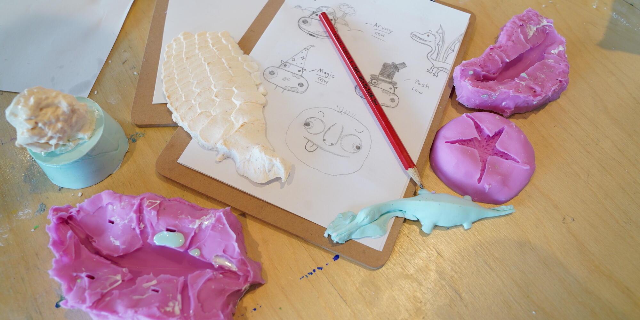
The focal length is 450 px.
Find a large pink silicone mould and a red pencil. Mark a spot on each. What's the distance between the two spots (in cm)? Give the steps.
Large pink silicone mould: at (516, 68), depth ≈ 44.2 cm
Red pencil: at (371, 100), depth ≈ 41.6 cm
Offset in the image plane ≈ 15.0 cm
Depth offset = 44.2 − 41.6 = 2.6 cm
Total distance = √(offset in the image plane² + depth offset²) = √(15.0² + 2.6²) = 15.2 cm
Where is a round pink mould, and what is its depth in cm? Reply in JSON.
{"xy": [483, 156], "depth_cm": 39.4}
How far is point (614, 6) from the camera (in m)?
0.482
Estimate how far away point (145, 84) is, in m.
0.434
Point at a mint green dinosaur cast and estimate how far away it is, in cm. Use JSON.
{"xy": [411, 211], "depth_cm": 37.7}
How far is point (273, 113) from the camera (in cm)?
41.8
